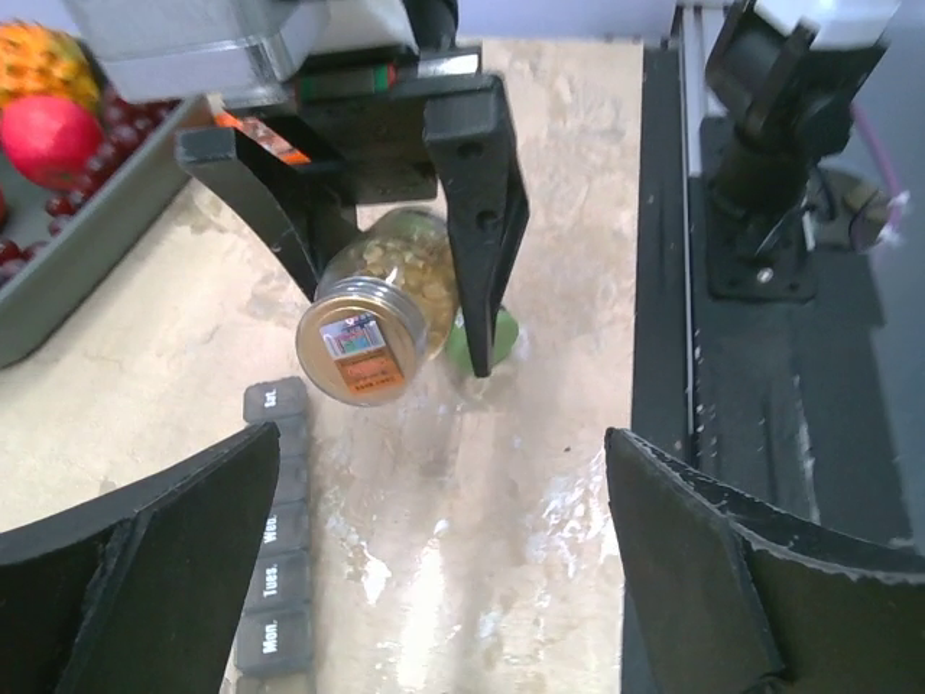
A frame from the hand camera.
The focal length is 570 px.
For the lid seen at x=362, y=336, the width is 3.8 cm.
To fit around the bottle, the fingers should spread 4.7 cm.
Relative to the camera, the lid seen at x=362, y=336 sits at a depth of 17.0 cm.
